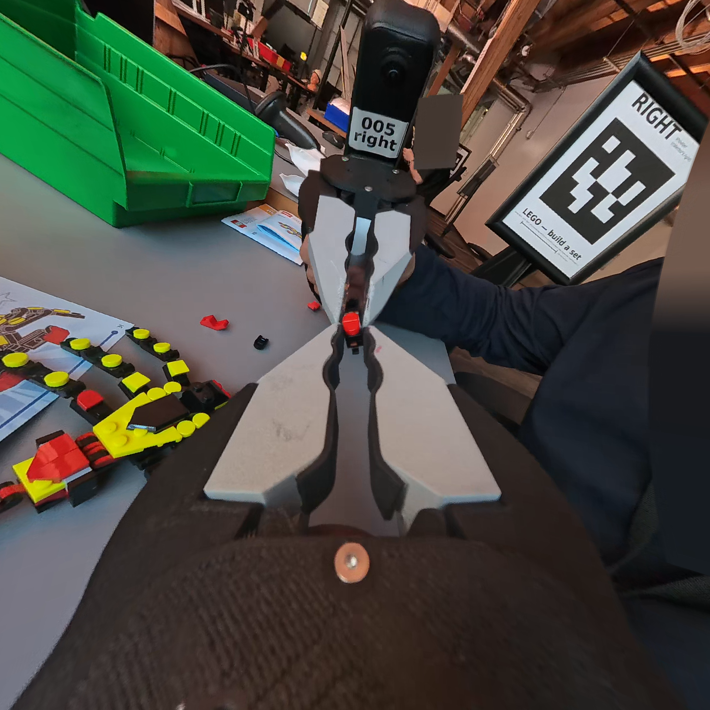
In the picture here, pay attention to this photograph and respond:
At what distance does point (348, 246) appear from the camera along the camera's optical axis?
18.6cm

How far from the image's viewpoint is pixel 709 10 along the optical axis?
98.58 inches

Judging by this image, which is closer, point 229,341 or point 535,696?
point 535,696

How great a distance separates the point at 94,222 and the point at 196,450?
0.279 m

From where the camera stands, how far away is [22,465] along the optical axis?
0.357 feet

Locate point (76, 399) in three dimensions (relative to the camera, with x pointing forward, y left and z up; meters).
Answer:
(0.134, 0.125, -0.020)

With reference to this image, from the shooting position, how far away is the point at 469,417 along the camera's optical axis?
0.083 m

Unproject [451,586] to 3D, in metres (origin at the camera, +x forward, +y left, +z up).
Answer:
(0.047, -0.015, -0.037)

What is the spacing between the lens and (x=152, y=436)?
13.4cm

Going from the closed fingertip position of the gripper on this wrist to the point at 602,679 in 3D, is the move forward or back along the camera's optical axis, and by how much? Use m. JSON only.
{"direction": "back", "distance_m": 0.113}

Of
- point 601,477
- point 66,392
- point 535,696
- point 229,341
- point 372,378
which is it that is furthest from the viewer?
point 601,477

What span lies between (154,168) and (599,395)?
54.6 cm

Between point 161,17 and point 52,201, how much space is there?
3235mm

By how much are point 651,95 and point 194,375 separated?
789mm

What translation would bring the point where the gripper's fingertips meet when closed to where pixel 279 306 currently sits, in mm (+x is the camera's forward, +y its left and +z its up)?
(135, 72, 32)

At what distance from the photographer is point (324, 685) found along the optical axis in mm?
38

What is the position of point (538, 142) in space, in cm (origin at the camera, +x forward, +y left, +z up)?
(463.4, -286.2, 330.5)

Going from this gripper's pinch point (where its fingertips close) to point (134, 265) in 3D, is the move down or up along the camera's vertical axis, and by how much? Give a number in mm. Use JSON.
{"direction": "up", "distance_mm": 55}

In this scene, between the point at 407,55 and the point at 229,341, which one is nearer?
the point at 407,55

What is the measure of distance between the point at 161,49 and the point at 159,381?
351.4 centimetres

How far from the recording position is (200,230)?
315mm

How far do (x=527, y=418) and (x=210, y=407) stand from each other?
0.346 m

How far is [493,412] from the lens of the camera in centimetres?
45.1

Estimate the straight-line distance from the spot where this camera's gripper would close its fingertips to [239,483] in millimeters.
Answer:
100

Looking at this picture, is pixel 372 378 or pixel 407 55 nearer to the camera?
pixel 372 378

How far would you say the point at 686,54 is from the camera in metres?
3.395

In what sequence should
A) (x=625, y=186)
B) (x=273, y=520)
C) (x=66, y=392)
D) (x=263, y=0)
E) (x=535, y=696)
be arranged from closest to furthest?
(x=535, y=696), (x=273, y=520), (x=66, y=392), (x=625, y=186), (x=263, y=0)
